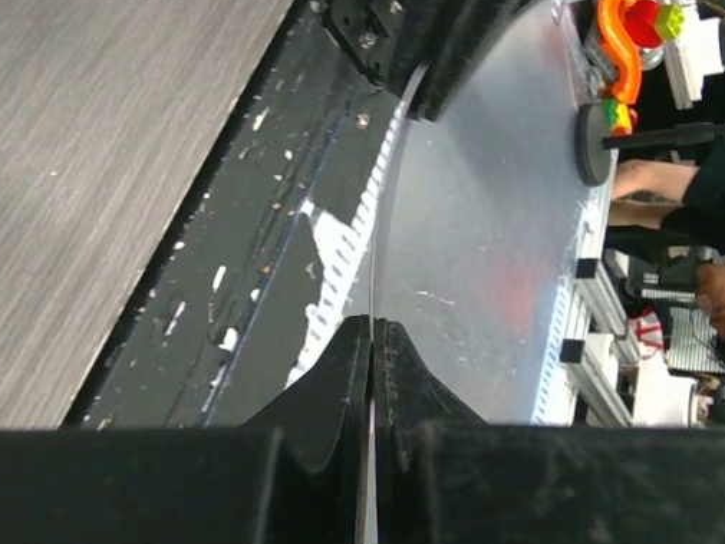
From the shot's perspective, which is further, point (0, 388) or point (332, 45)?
point (332, 45)

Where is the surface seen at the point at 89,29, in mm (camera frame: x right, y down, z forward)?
(-121, -108, 272)

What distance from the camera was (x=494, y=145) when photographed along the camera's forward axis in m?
0.59

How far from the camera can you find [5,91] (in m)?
0.24

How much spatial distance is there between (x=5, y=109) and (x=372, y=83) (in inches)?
9.78

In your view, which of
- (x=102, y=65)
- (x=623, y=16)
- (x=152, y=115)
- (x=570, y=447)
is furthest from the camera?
(x=623, y=16)

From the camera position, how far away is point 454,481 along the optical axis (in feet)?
0.10

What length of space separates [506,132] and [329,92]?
27.4 cm

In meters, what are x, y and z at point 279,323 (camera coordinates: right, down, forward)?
(-0.048, 0.029, 0.361)

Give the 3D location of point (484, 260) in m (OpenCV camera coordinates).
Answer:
(0.114, -0.011, 0.575)

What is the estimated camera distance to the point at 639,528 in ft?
0.10

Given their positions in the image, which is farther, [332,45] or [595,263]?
[595,263]

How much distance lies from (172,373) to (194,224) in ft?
0.24

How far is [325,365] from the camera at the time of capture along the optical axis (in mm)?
104

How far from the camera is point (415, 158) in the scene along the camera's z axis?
0.48 m

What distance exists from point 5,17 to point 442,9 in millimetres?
212

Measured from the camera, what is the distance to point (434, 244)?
1.656 ft

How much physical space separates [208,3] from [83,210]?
0.13m

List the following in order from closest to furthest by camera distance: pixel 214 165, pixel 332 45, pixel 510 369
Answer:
pixel 214 165, pixel 332 45, pixel 510 369

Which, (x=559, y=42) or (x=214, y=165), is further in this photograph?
(x=559, y=42)

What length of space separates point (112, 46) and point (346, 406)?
0.26 m

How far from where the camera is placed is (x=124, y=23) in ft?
0.93

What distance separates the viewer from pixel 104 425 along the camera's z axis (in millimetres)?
280
